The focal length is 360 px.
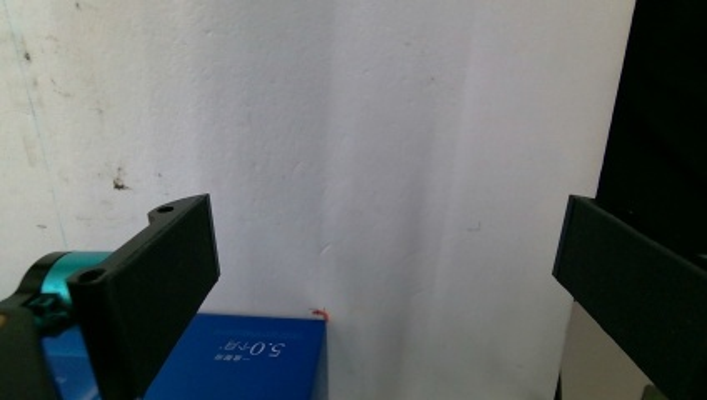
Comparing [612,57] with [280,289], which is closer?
[612,57]

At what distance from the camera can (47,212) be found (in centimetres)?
20.7

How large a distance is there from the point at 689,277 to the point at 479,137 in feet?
0.43

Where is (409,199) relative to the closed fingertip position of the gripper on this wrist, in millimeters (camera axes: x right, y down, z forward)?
(20, -8, 82)

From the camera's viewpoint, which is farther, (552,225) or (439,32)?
(552,225)

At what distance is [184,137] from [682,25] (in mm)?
332

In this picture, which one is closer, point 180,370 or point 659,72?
point 180,370

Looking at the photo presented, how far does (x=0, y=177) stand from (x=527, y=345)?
0.32 m

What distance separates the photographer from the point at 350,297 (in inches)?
8.44

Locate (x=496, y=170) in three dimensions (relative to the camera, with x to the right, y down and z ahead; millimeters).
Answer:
(75, -15, 190)

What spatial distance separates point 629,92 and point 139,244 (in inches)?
12.91

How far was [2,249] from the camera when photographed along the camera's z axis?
21.5 centimetres

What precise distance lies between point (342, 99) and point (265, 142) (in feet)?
0.15

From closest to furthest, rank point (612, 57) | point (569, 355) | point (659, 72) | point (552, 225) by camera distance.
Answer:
point (612, 57)
point (552, 225)
point (569, 355)
point (659, 72)

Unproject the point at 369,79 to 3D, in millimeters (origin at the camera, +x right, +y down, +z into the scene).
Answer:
(8, -60, 179)

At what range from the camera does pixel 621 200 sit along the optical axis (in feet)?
0.94

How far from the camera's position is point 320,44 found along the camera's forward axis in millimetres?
176

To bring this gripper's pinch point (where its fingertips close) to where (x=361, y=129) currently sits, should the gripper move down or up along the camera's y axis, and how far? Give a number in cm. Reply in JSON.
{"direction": "up", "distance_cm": 4.4}

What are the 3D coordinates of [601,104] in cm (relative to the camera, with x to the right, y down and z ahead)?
(12.3, -4.8, 17.8)

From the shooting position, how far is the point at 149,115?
18.9 cm

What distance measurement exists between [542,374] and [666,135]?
0.654 feet

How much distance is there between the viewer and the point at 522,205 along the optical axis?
195 millimetres

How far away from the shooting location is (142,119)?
189mm

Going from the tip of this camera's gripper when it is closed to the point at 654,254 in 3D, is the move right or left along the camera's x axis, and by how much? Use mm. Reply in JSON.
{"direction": "right", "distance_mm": 48}

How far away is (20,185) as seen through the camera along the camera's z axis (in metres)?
0.20

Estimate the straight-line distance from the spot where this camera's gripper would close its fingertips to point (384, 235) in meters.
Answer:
0.09

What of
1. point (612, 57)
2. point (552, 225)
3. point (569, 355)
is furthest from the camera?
point (569, 355)
